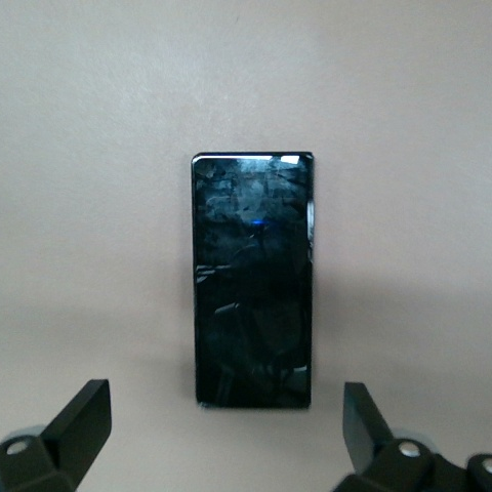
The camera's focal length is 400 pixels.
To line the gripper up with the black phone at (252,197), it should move 0.009m to the right and 0.081m up.
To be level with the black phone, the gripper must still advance 0.071m.
